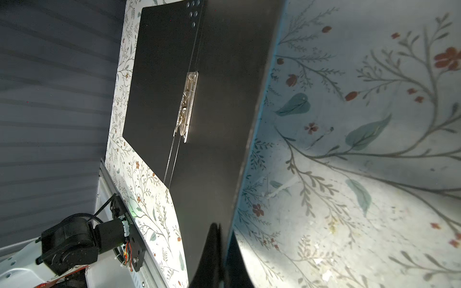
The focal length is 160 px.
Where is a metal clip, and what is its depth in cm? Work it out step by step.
Location: (185, 113)
Endpoints: (180, 134), (192, 72)
Size in pixels = √((192 − 180)² + (134 − 72)²) = 63 px
Actual size ≈ 8.9 cm
Depth = focal length × actual size ÷ size in pixels = 160 × 8.9 ÷ 63 = 22.6 cm
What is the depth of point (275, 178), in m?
0.171
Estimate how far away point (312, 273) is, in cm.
14.8
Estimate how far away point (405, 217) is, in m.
0.112
